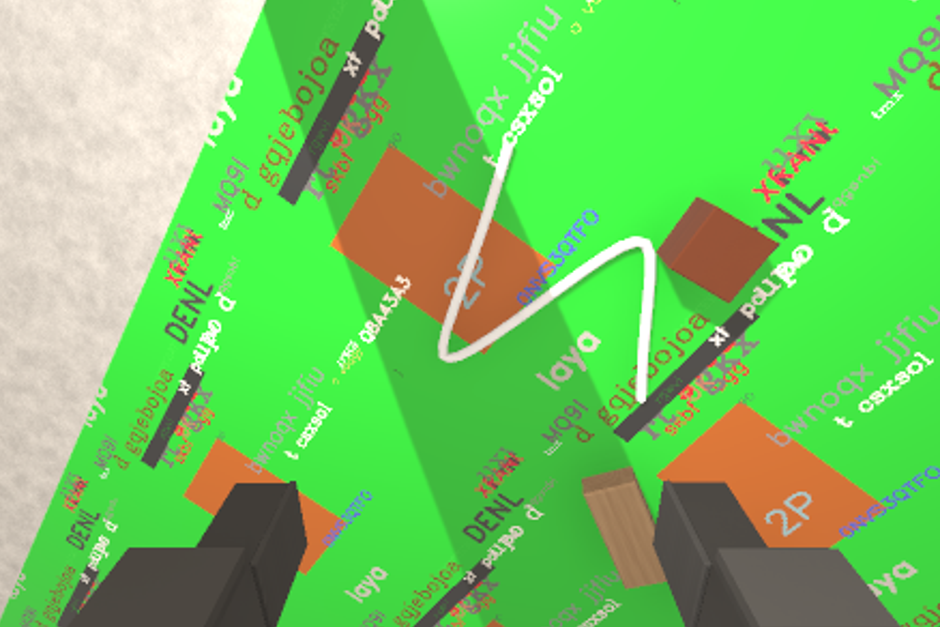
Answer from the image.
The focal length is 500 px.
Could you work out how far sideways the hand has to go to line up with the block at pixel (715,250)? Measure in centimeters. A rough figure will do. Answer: Right: 10 centimeters.
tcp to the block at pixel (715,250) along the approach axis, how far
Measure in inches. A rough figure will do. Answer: Roughly 5 inches.
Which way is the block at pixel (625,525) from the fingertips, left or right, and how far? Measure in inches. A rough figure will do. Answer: Right: 3 inches.
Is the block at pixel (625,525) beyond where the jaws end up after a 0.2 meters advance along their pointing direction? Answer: No.
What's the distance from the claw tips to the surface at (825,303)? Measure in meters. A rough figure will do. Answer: Roughly 0.23 meters.
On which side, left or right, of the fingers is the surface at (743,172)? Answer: Right.
